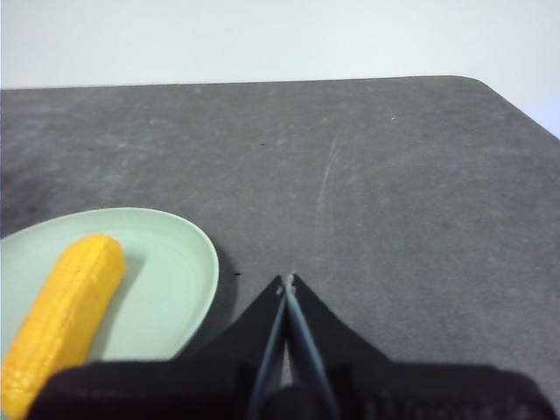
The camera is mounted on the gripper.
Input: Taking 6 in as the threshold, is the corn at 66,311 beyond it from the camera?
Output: yes
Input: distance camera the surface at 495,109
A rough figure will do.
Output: I'd estimate 23 in.
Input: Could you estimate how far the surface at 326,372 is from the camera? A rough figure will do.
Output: Estimated at 3 in.
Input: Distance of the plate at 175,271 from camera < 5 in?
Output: no
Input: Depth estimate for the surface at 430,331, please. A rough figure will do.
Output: The camera is 10 in from the surface at 430,331.
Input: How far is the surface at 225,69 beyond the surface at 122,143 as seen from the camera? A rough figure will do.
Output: 8 in, approximately.
